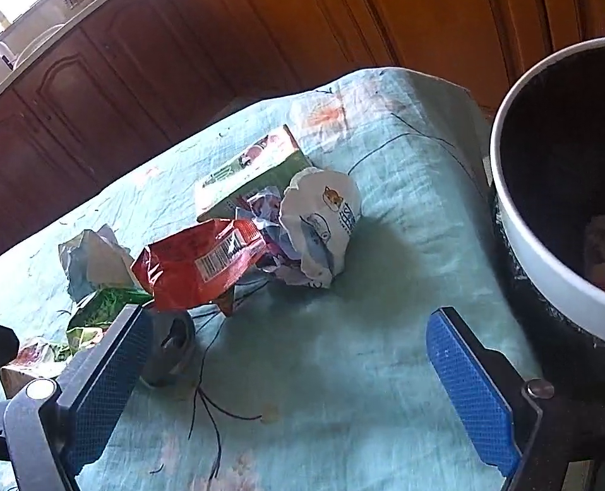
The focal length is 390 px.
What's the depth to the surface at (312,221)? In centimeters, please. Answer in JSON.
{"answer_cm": 18.6}

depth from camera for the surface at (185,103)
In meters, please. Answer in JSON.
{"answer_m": 1.387}

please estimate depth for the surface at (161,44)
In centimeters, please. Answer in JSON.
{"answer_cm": 124.1}

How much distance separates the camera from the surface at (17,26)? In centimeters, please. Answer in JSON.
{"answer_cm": 115.8}

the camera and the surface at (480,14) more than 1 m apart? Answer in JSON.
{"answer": false}

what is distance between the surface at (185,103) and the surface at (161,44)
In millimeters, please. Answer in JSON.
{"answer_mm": 255}

